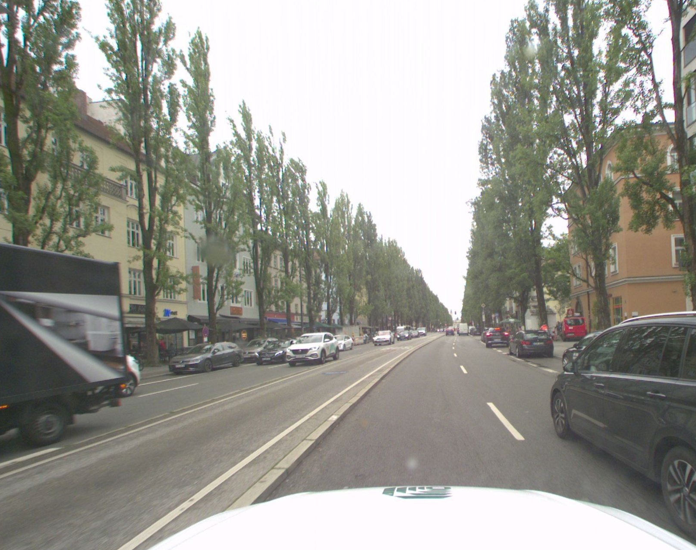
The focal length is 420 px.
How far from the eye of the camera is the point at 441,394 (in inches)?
362

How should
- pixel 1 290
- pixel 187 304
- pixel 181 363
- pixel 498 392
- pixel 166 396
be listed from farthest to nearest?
pixel 187 304, pixel 181 363, pixel 166 396, pixel 498 392, pixel 1 290

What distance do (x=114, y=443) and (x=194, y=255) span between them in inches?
1478

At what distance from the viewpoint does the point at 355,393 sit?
9.34m

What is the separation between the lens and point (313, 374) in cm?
1513

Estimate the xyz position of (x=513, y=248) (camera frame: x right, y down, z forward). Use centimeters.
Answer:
(1493, -241, 3613)

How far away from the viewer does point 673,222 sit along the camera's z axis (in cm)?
1515

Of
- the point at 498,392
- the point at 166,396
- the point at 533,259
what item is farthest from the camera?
the point at 533,259

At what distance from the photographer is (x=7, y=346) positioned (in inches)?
275

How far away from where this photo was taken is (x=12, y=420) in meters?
7.28

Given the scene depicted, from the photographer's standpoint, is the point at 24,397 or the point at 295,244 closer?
the point at 24,397

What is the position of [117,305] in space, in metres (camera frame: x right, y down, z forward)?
(-4.49, 0.66, 9.14)

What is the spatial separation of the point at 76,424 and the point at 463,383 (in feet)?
27.8

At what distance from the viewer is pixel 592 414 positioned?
13.7 ft

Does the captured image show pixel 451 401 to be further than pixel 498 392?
No

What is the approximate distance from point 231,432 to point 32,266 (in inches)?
164

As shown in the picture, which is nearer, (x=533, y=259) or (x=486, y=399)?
(x=486, y=399)

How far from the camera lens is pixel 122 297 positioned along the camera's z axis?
9.33m

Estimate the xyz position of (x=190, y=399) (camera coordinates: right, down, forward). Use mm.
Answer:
(-4101, 3331, 11661)

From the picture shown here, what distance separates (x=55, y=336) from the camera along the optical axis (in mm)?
7753

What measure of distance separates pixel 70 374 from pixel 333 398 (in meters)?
4.62

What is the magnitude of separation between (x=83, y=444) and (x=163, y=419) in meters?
1.74

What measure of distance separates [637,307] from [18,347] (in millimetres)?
36885
